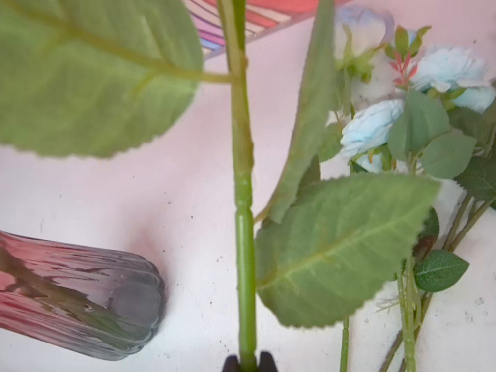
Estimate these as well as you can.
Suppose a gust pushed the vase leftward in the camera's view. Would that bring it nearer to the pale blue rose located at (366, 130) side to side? no
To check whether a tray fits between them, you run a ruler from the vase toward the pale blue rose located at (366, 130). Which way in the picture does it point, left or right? right
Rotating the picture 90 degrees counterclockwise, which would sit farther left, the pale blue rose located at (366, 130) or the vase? the pale blue rose
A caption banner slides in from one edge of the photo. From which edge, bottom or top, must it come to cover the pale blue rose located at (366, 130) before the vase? top
